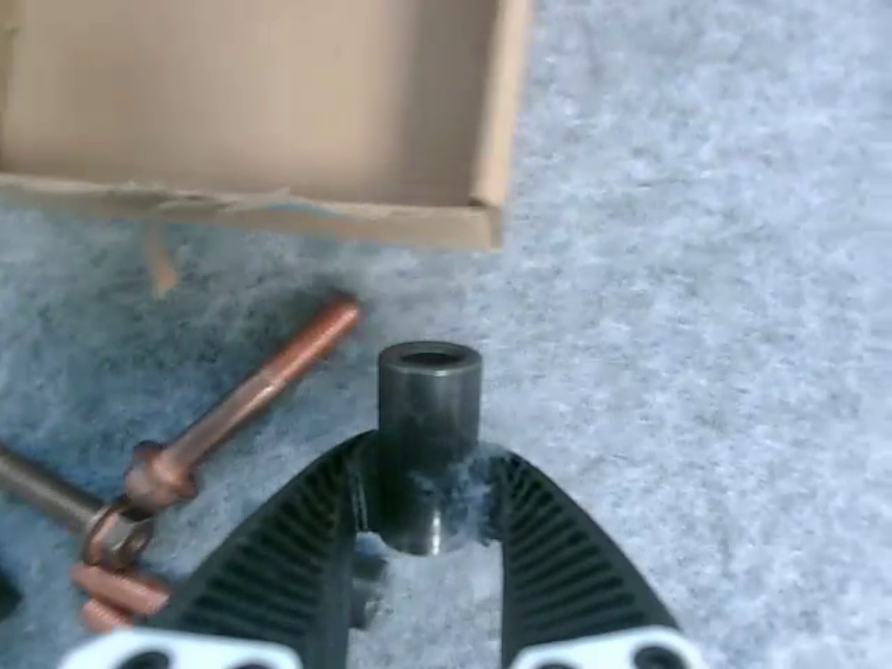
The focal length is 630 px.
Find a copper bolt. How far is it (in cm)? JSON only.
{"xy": [159, 480], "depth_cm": 16.2}
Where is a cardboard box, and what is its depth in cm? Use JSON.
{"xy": [354, 119], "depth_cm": 17.4}
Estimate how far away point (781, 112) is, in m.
0.167
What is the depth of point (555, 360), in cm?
17.0
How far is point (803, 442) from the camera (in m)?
0.164
